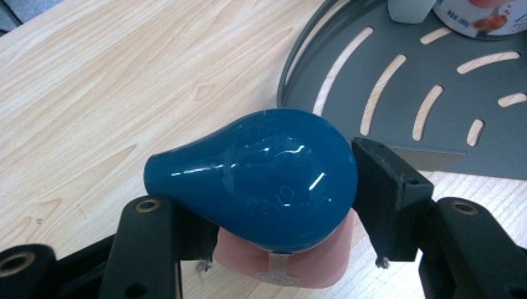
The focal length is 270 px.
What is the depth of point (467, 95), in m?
0.220
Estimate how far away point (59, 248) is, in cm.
20.4
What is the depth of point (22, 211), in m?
0.216
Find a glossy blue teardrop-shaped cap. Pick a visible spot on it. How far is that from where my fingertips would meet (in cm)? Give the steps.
Where the fingertips would meet: at (287, 154), depth ≈ 11.2 cm
Glossy blue teardrop-shaped cap: at (262, 177), depth ≈ 7.6 cm
Ahead = object depth - fingertip depth = 7.6 - 11.2 = -3.6 cm
Right of the fingertips ≈ -1.0 cm
Down from the fingertips ≈ 0.6 cm
Straight-line distance = √(ahead² + right² + down²) = √((-3.6)² + (-1.0)² + 0.6²) = 3.8 cm
